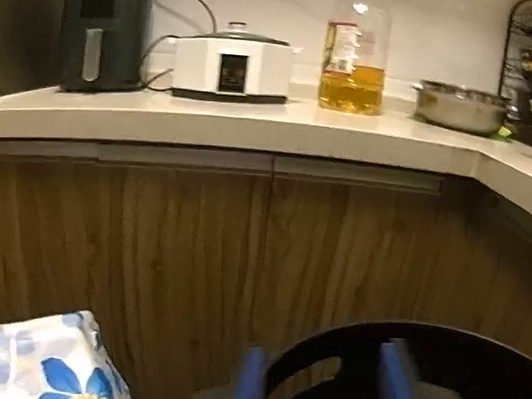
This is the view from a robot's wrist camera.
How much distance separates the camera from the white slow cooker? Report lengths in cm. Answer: About 81.5 cm
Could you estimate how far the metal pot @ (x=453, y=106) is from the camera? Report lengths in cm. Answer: About 100.0 cm
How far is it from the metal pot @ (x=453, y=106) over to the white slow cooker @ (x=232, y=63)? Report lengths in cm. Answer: About 53.6 cm
